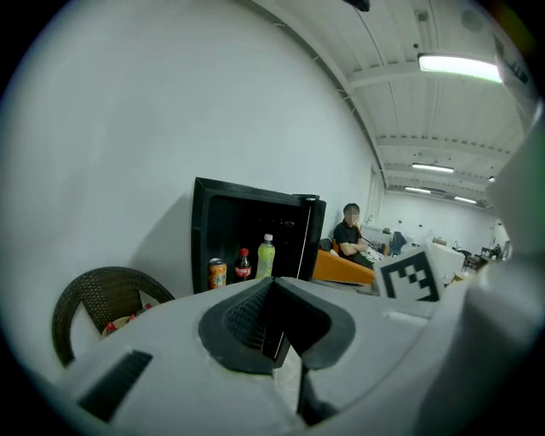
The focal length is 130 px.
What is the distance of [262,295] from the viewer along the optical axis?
0.300 feet

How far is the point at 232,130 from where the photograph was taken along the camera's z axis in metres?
0.618

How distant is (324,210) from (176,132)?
72.3cm

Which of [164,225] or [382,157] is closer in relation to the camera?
[164,225]

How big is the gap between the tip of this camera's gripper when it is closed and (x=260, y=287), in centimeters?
2.5

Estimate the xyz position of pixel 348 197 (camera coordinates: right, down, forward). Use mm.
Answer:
(1210, -281, 1860)

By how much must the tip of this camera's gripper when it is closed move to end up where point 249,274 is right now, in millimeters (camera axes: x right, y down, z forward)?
(-98, 173, 353)

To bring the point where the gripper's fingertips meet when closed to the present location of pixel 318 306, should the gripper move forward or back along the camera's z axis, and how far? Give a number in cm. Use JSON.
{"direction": "back", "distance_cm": 4.7}

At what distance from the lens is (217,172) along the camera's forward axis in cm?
62.2

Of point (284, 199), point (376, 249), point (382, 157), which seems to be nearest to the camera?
point (284, 199)

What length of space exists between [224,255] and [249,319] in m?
0.598

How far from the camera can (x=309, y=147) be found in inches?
41.40

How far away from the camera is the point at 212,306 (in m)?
0.063

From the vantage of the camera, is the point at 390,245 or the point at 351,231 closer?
the point at 351,231

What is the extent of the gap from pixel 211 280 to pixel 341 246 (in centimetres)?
147.7

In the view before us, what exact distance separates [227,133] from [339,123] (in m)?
1.543

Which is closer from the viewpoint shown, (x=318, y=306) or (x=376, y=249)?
(x=318, y=306)

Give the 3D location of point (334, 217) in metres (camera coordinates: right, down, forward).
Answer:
(0.825, 0.026, 1.621)

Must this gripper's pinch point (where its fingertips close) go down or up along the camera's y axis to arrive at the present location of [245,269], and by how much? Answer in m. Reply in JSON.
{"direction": "down", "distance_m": 0.148}

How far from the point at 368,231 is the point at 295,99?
3023mm

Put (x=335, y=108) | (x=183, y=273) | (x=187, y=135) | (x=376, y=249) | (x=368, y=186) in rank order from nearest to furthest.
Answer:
(x=187, y=135) < (x=183, y=273) < (x=335, y=108) < (x=376, y=249) < (x=368, y=186)

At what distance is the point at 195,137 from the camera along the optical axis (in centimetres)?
51.1

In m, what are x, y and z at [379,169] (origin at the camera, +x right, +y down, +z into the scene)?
(3.637, -1.592, 3.494)

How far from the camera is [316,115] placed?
103.9 cm

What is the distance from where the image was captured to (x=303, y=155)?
101.5cm

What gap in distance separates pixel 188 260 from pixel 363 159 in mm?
3081

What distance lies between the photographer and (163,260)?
51.7 centimetres
